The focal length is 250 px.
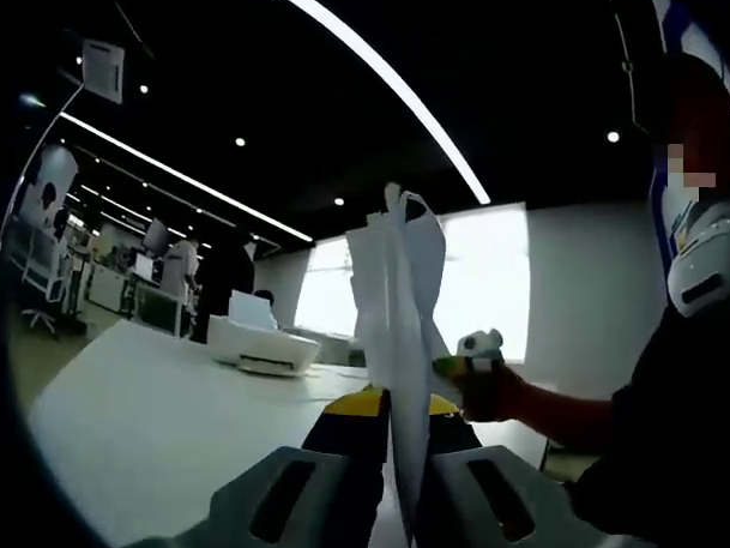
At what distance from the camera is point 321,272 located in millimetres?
4753

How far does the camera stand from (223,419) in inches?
13.44

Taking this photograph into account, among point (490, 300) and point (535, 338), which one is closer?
point (535, 338)

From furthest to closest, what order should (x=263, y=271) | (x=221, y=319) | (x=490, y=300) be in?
1. (x=263, y=271)
2. (x=490, y=300)
3. (x=221, y=319)

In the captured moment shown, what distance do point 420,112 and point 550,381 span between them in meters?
2.69

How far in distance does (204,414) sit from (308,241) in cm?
527.9

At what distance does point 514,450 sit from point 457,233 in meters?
3.08

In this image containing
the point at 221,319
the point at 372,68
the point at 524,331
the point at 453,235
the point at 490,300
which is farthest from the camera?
the point at 453,235

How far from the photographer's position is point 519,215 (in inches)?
103.17

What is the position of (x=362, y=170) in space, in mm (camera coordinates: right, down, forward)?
(-47, -1375, 3191)

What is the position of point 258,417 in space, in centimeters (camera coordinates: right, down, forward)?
(-21.4, 27.8, 40.5)

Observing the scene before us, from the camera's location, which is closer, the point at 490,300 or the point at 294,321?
the point at 490,300

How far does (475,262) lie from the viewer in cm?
284.6

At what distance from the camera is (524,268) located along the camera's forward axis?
94.42 inches

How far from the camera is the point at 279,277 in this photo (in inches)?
226.47

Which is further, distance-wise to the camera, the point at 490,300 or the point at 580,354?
the point at 490,300

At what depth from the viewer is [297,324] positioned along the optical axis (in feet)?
15.43

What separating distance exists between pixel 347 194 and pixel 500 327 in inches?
112.59

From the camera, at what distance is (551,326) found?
199.7 cm

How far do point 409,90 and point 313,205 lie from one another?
301.2 centimetres

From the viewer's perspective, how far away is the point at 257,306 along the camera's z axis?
44.84 inches

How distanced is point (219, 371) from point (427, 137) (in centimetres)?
275.9

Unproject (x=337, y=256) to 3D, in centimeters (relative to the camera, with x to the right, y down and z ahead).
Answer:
(-50.7, -32.9, 463.6)
